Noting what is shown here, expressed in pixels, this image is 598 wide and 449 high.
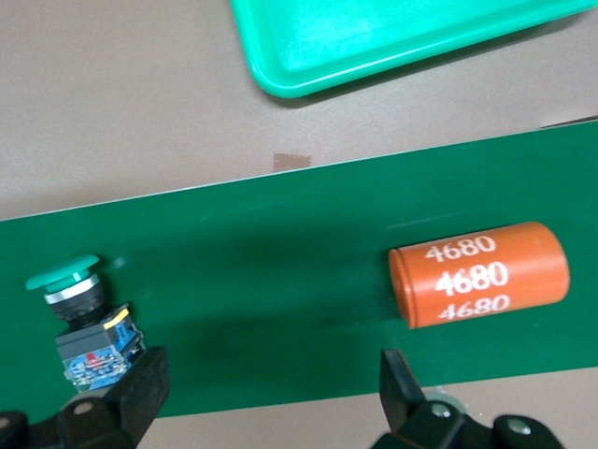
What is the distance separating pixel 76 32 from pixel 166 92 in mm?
83

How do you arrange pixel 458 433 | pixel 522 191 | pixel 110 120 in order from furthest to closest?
pixel 110 120 > pixel 522 191 > pixel 458 433

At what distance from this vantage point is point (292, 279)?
221 millimetres

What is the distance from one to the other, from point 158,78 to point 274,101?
9.2 centimetres

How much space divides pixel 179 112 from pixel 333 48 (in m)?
0.13

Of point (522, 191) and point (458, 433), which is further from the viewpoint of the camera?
point (522, 191)

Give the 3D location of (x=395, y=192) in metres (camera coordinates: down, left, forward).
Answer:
(-0.020, -0.055, 0.210)

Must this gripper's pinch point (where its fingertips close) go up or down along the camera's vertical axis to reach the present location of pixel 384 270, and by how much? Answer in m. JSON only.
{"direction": "up", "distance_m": 0.033}

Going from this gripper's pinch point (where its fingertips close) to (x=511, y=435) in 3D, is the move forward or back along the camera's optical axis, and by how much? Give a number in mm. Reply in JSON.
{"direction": "back", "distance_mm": 71}

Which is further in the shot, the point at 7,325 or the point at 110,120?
the point at 110,120

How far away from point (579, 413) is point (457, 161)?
260 millimetres

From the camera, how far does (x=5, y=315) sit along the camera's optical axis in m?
0.23

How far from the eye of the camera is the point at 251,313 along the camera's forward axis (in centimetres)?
22.5

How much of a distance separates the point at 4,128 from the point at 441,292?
348mm

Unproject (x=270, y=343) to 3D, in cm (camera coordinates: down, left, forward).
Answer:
(7.4, 1.9, 22.7)

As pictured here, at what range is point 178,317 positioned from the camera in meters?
0.23

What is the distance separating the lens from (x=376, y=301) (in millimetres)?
220

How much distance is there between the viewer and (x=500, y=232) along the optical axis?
19.6 centimetres

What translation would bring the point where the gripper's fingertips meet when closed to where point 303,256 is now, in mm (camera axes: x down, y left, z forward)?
(-41, -12, 55)

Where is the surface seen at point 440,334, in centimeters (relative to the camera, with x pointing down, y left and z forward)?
(6.7, -8.6, 22.2)

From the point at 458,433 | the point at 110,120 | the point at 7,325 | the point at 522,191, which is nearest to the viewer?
the point at 458,433

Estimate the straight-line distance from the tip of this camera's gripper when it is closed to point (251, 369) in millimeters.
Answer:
76

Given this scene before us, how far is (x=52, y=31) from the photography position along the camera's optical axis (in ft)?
0.91

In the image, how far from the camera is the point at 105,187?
0.29 meters

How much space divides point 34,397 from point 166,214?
15.7 centimetres

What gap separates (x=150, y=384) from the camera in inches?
5.23

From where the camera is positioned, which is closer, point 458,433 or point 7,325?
point 458,433
